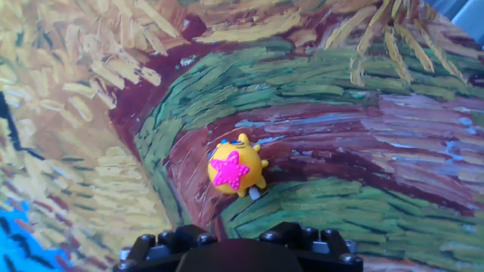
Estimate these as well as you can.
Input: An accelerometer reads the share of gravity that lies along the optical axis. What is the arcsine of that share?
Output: 84°
